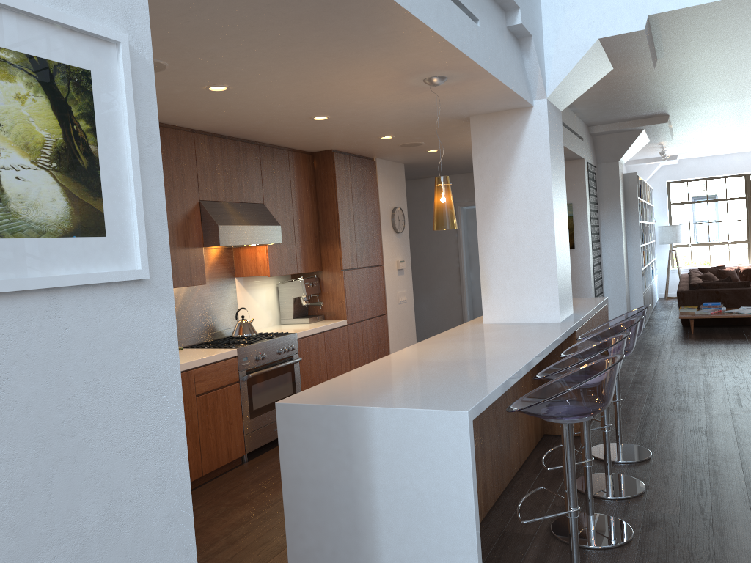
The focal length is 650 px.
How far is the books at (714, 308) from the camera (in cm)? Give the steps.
Edge pixels: (699, 307), (726, 308)
Real size ≈ 39.9 cm
Size in pixels = √((726 - 699)² + (308 - 307)²) = 27 px
Distance from the camera = focal length · real size / size in pixels = 650 · 39.9 / 27 = 960.6 cm
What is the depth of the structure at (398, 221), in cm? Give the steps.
Edge pixels: (397, 206), (398, 233)
Real size ≈ 30.7 cm
Size in pixels = √((398 - 397)² + (233 - 206)²) = 27 px
Distance from the camera = focal length · real size / size in pixels = 650 · 30.7 / 27 = 739.1 cm
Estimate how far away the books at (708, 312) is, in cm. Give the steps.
Edge pixels: (694, 313), (722, 311)
Real size ≈ 40.0 cm
Size in pixels = √((722 - 694)² + (313 - 311)²) = 28 px
Distance from the camera = focal length · real size / size in pixels = 650 · 40.0 / 28 = 928.6 cm
